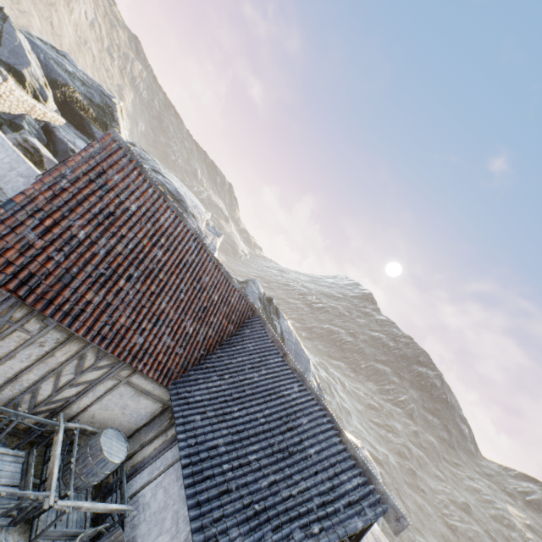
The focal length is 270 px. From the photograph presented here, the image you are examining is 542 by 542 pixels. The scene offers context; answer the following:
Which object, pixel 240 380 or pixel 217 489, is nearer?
pixel 217 489

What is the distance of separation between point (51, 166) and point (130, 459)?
12.5 metres

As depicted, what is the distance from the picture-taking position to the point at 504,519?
189 feet

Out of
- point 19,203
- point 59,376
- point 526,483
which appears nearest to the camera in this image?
point 19,203

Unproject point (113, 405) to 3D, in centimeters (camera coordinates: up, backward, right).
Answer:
(-353, -712, -413)

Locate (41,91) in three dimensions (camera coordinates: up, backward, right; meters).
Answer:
(10.54, -15.95, -13.54)

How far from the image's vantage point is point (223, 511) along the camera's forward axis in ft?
17.0

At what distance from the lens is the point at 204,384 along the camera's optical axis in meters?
7.76

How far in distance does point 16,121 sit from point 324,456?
21.2 metres

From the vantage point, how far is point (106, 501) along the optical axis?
22.9 ft

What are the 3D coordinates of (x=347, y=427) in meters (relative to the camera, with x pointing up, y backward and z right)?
(-26.70, -46.31, 13.10)

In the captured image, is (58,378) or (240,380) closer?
(58,378)

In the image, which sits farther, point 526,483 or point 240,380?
point 526,483

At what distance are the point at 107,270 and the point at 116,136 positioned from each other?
3411mm

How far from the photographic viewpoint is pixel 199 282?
8.81m

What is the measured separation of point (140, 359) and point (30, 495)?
9.34 ft

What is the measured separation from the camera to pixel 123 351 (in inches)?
253

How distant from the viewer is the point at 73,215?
19.0 feet

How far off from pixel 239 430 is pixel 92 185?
6788 millimetres

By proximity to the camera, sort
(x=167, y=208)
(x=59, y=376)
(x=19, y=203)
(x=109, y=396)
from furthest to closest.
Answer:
(x=167, y=208) > (x=109, y=396) > (x=59, y=376) > (x=19, y=203)

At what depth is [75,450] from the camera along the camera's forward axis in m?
6.15

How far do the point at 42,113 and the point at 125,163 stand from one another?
1464 cm

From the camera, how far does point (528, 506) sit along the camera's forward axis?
70.1 m
